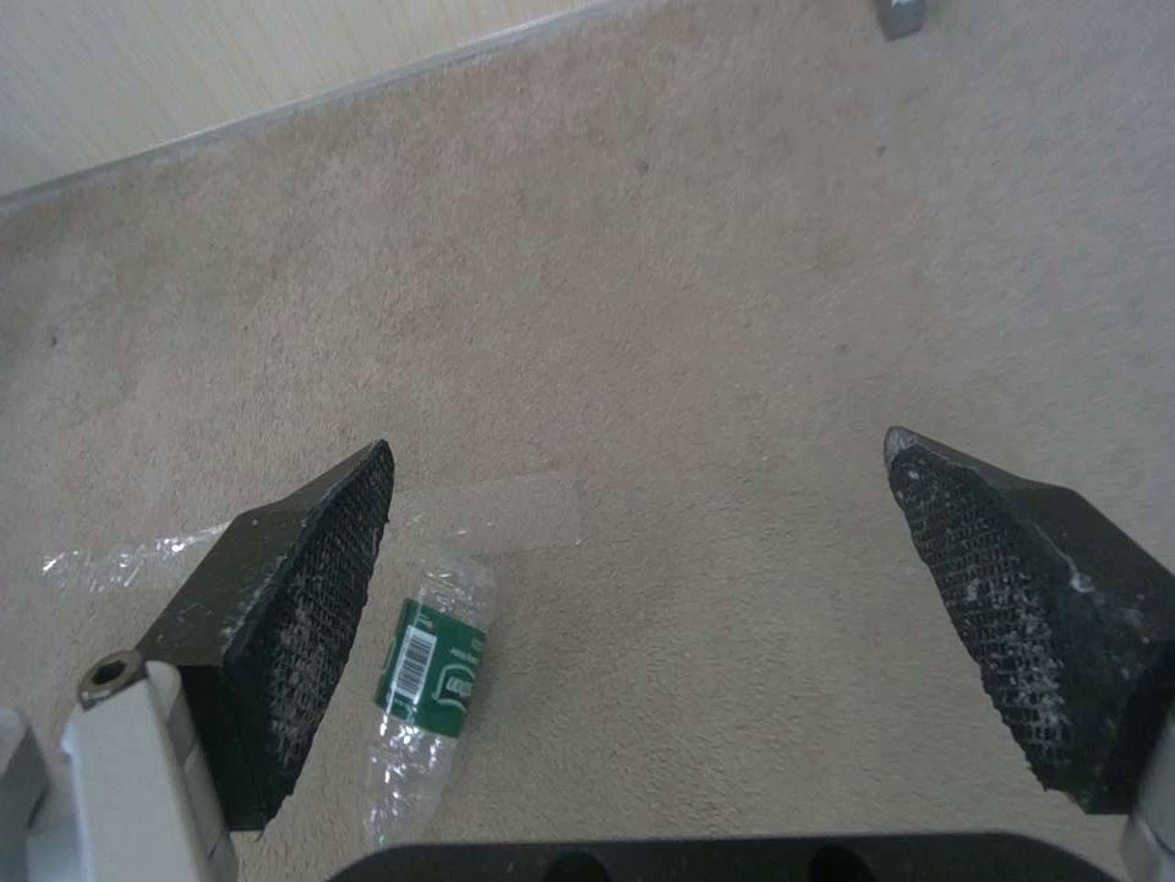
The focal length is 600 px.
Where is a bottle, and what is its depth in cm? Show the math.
Position in the image: (428, 686)
Edges: (376, 690), (464, 714)
Size in pixels = √((464 - 376)² + (714 - 690)²) = 91 px
Actual size ≈ 5.8 cm
Distance from the camera = focal length · actual size / size in pixels = 600 · 5.8 / 91 = 38.2 cm
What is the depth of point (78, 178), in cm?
75.1
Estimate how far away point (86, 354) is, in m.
0.637
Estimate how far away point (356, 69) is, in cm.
65.6
